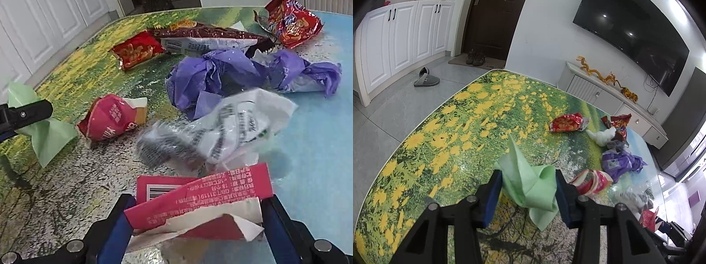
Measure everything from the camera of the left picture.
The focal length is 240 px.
Query: Who is nearer to the camera, the small red wrapper @ (138,53) or the long dark red wrapper @ (207,38)?
Result: Closer: the long dark red wrapper
Query: Need the farther of the purple plastic bag @ (241,77) and the red snack bag @ (292,22) from the camera.
Result: The red snack bag is the more distant one.
Query: What's the grasp width for the pink snack packet @ (112,120) (cm)?
Result: Just about 4 cm.
Query: Which of the torn pink carton @ (202,198) or the pink snack packet @ (112,120) is the shorter distance from the camera?
Result: It looks like the torn pink carton is nearer.
